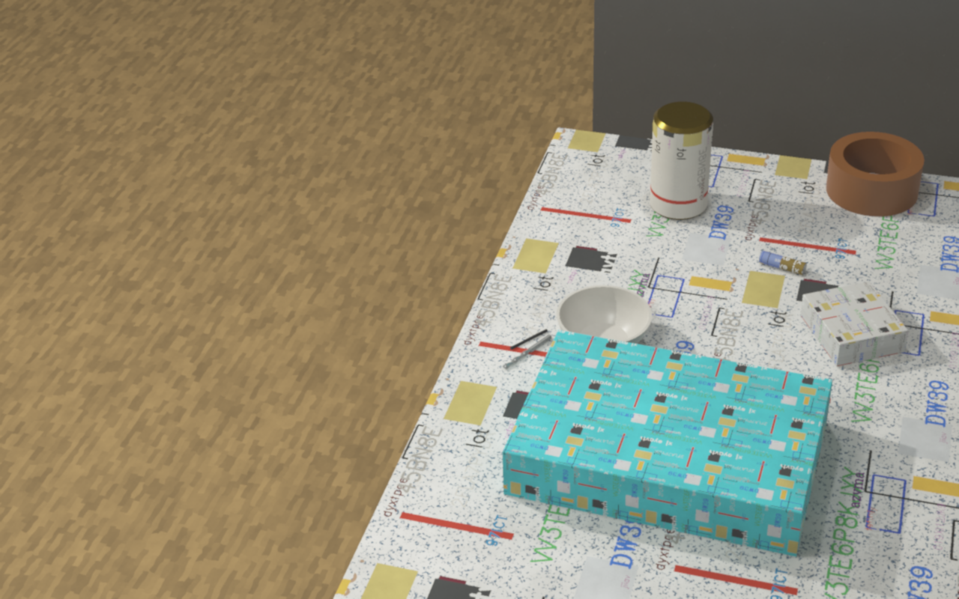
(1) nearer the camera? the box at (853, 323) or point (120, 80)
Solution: The box at (853, 323)
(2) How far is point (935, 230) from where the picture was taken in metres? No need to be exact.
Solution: ~1.7 meters
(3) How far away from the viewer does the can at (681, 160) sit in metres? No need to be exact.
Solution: ~1.7 meters
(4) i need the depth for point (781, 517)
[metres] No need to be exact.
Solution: ~1.3 meters
